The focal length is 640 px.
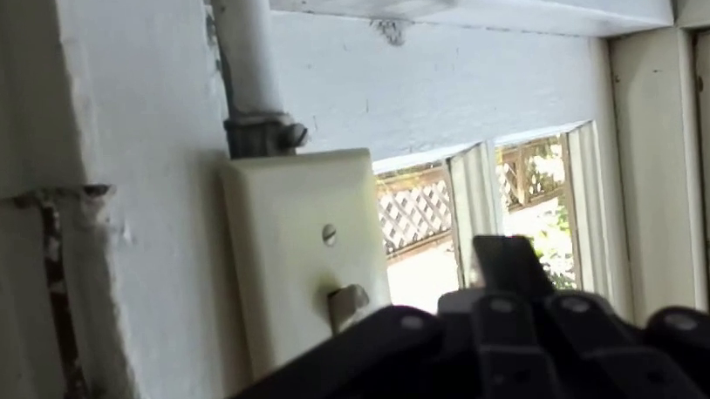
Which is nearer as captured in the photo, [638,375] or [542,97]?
[638,375]

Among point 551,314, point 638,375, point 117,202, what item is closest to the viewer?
point 638,375

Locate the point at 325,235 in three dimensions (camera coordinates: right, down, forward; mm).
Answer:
(-9, 11, 201)

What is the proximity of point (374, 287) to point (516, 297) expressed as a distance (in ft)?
0.299

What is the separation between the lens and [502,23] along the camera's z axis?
14.73 inches

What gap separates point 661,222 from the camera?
553 mm

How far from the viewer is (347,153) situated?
0.713ft

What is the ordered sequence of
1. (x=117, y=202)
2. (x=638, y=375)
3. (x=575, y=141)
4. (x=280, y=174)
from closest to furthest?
(x=638, y=375), (x=117, y=202), (x=280, y=174), (x=575, y=141)

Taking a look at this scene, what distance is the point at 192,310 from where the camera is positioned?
17.2 cm

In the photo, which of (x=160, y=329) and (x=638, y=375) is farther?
(x=160, y=329)

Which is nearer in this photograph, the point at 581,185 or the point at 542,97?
the point at 542,97

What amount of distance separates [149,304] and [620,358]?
0.113m

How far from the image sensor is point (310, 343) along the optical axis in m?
0.192

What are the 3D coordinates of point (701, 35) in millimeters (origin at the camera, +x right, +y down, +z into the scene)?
(307, -146, 555)

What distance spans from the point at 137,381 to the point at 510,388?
0.103 metres

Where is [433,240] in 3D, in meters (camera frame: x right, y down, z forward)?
(0.049, 0.026, 0.392)

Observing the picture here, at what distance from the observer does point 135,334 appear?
160 mm

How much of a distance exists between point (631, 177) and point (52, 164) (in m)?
0.514

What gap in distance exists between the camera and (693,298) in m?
0.552

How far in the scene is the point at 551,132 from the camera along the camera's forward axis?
48.1 cm

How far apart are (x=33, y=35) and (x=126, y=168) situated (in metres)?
0.037

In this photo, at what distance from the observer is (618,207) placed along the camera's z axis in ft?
1.831

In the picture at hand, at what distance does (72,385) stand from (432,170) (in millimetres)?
256
